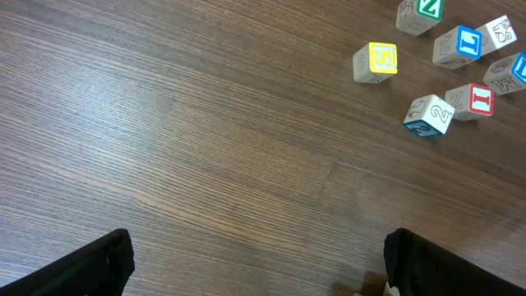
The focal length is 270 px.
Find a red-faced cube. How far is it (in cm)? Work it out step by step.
Location: (472, 98)
Edge pixels: (468, 85), (472, 118)
Apparent size = sqrt((472 - 468)^2 + (118 - 85)^2) = 33 px
Actual size: about 3.5 cm
Distance = focal length * actual size / apparent size = 270 * 3.5 / 33 = 28.6 cm
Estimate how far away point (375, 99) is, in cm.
28.4
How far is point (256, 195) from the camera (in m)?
0.25
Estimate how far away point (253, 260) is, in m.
0.24
